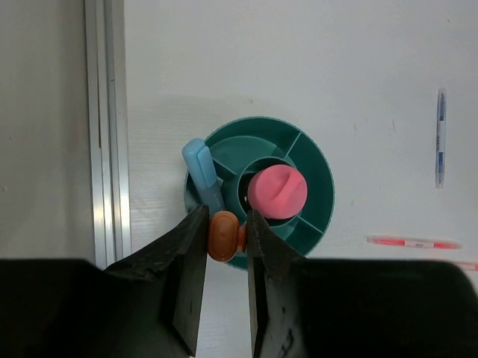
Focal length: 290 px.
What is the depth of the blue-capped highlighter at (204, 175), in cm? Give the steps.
Actual size ≈ 2.1 cm
Endpoints: (193, 180), (215, 172)
Size in the image = √((215 - 193)² + (180 - 172)²) = 23 px
Depth = focal length · actual size / size in the image = 290 · 2.1 / 23 = 26.5 cm
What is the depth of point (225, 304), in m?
0.355
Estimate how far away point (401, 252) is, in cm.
41.0
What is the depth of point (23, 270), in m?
0.033
